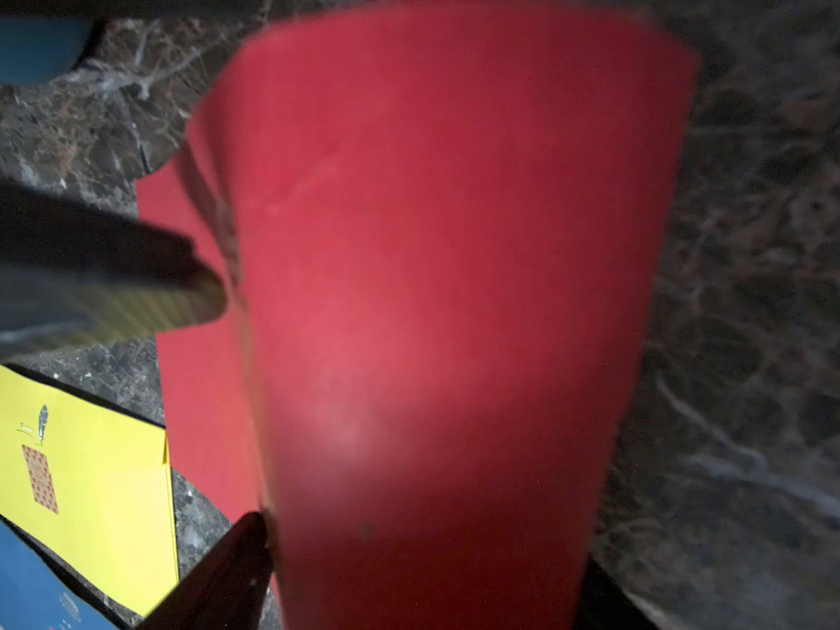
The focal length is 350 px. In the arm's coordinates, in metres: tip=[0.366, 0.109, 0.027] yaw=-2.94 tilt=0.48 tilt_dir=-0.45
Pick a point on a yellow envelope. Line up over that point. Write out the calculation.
Yellow envelope: pixel (83, 486)
Where the gripper would land: (412, 490)
Error right in the picture ≈ -0.187 m
Error up in the picture ≈ -0.050 m
Picture right, in the arm's axes = (cos(yaw), sin(yaw)) = (cos(-2.94), sin(-2.94)) = (-0.980, -0.200)
Picture up, in the arm's axes = (-sin(yaw), cos(yaw)) = (0.200, -0.980)
Move = error right · picture right + error up · picture up = -0.187 · (-0.980, -0.200) + (-0.050) · (0.200, -0.980) = (0.173, 0.086) m
New position = tip + move = (0.366, 0.109) + (0.173, 0.086) = (0.539, 0.195) m
Length of the move = √(0.173² + 0.086²) = 0.193 m
Already lined up (within 0.02 m)? 0.193 ≥ 0.02, so no
